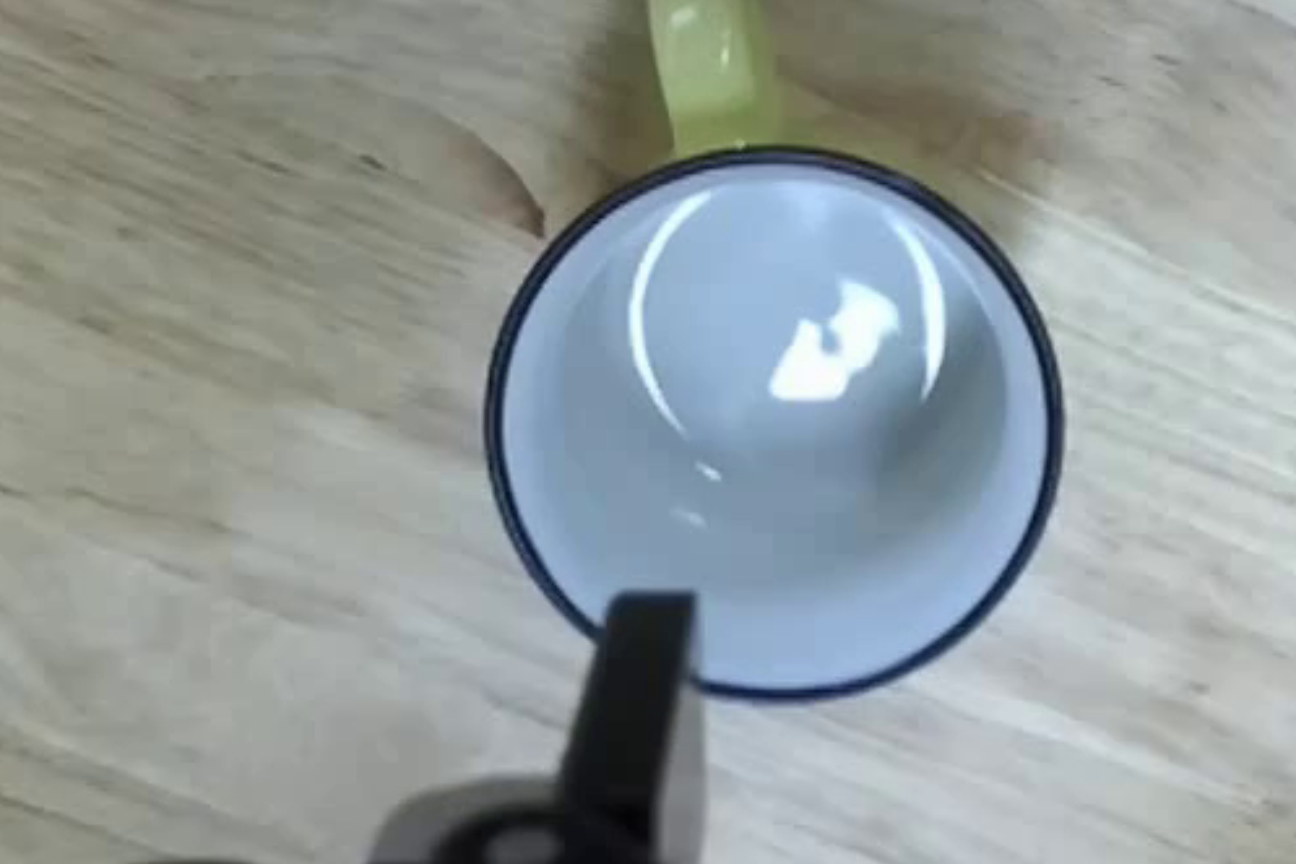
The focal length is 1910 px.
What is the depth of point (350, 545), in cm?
41.5
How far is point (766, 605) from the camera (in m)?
0.350
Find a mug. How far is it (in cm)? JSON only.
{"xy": [779, 407], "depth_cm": 39.2}
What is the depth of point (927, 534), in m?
0.358
